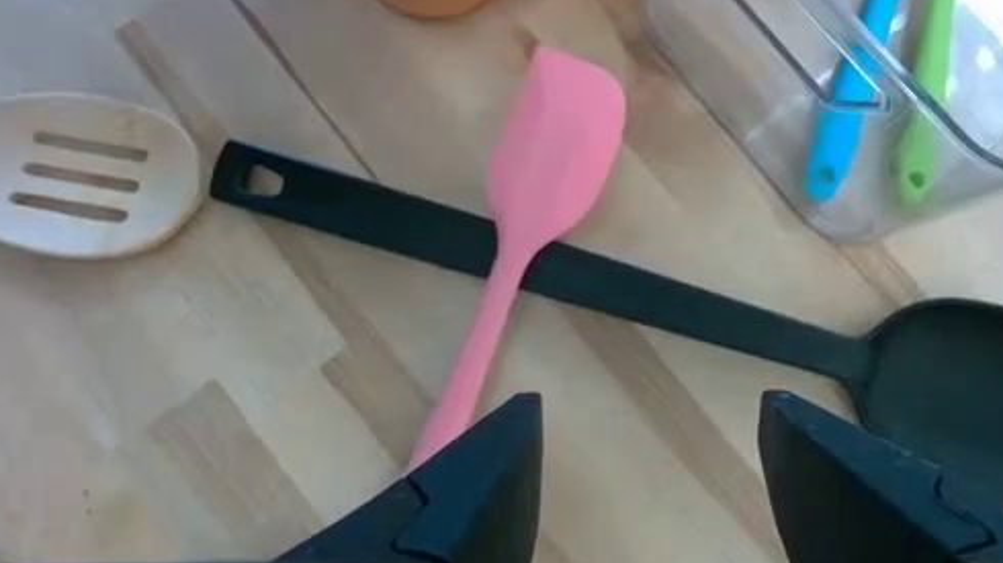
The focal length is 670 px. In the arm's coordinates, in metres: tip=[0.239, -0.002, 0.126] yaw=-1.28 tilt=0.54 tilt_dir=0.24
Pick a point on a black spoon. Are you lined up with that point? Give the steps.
Black spoon: pixel (770, 338)
Going straight down, the gripper lands at: (621, 433)
Offset right in the image ≈ 0.054 m
Offset up in the image ≈ 0.034 m
Image right, in the arm's axes = (cos(yaw), sin(yaw)) = (cos(-1.28), sin(-1.28)) = (0.287, -0.958)
Image up, in the arm's axes = (-sin(yaw), cos(yaw)) = (0.958, 0.287)
Move = offset right * image right + offset up * image up = 0.054 * (0.287, -0.958) + 0.034 * (0.958, 0.287) = (0.048, -0.042) m
New position = tip + move = (0.239, -0.002) + (0.048, -0.042) = (0.287, -0.044) m
Length of the move = sqrt(0.048^2 + (-0.042)^2) = 0.064 m
Lined up (within 0.02 m)? 0.064 >= 0.02, so no
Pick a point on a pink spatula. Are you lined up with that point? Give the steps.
Pink spatula: pixel (535, 195)
Going straight down, the gripper lands at: (621, 433)
Offset right in the image ≈ -0.032 m
Offset up in the image ≈ 0.079 m
Image right, in the arm's axes = (cos(yaw), sin(yaw)) = (cos(-1.28), sin(-1.28)) = (0.287, -0.958)
Image up, in the arm's axes = (-sin(yaw), cos(yaw)) = (0.958, 0.287)
Move = offset right * image right + offset up * image up = -0.032 * (0.287, -0.958) + 0.079 * (0.958, 0.287) = (0.066, 0.053) m
New position = tip + move = (0.239, -0.002) + (0.066, 0.053) = (0.305, 0.051) m
Length of the move = sqrt(0.066^2 + 0.053^2) = 0.085 m
Lined up (within 0.02 m)? 0.085 >= 0.02, so no
